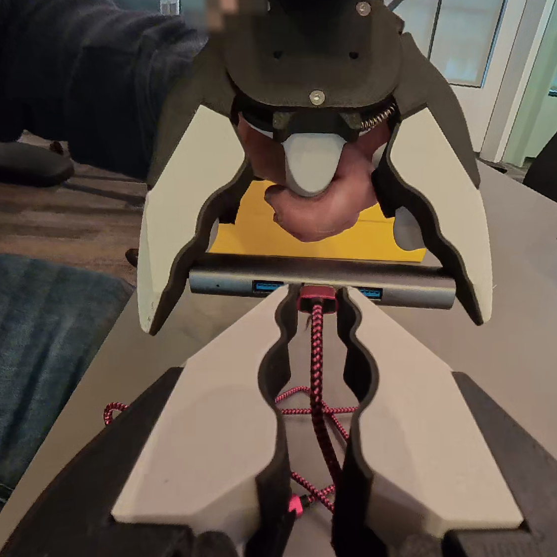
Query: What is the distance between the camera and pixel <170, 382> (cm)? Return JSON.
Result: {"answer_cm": 9.0}
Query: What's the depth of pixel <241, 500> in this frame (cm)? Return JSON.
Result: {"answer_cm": 6.4}
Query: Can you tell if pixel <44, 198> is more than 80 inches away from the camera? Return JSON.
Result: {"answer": true}
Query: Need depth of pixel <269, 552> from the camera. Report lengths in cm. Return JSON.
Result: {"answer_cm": 17.5}
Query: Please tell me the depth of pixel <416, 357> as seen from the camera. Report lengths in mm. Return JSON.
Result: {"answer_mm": 94}
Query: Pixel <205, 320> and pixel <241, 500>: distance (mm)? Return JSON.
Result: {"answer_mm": 293}
